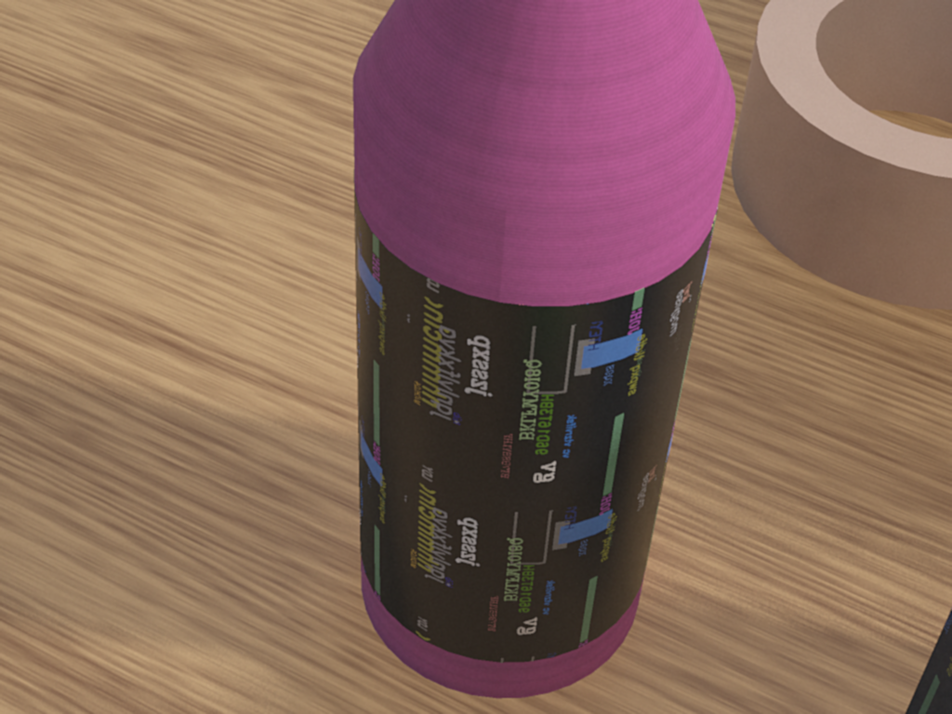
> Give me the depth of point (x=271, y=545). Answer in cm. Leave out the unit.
39.5
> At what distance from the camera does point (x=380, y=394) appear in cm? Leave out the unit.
31.6
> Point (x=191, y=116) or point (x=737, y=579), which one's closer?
point (x=737, y=579)
